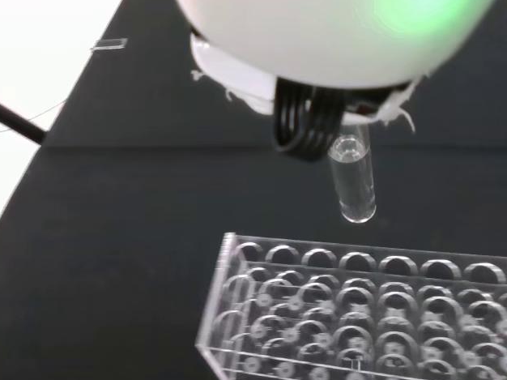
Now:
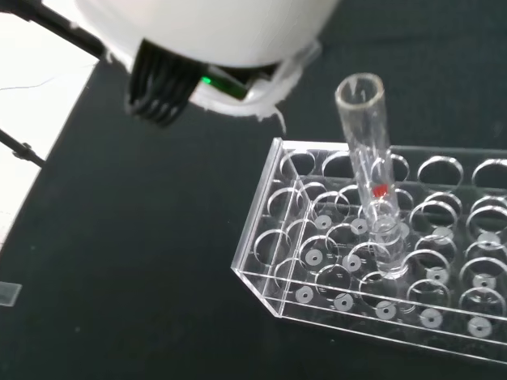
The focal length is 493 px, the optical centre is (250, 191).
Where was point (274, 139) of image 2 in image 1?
[228, 234]
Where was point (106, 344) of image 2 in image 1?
out of view
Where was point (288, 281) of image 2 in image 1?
[240, 353]
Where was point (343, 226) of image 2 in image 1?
[284, 305]
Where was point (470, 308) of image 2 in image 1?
[384, 371]
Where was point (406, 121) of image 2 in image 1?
[330, 215]
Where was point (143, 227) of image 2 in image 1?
[104, 306]
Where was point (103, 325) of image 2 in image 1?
out of view
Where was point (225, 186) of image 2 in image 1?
[180, 268]
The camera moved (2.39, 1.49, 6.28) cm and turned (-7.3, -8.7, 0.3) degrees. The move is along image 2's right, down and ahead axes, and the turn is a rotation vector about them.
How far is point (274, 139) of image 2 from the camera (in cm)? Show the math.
Match in image 1: (228, 234)
Lens distortion: small
Corrected for the turn = (228, 234) rotated by (7.3, 8.7, -0.3) degrees = (303, 171)
Parallax in y = 171 − 139 = 32 px
Pixels from centre = 171 − 191 = -20 px
Depth = (focal length × move down − pixels from centre × move ahead) ÷ parallax = (493 × 1.49 − (-20) × 6.28) ÷ 32 = (734.57 − (-125.6)) ÷ 32 = 860.17 ÷ 32 = 26.9 cm
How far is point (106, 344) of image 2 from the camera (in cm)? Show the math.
Match in image 1: out of view, so can't triangulate
Depth ≈ 32.8 cm
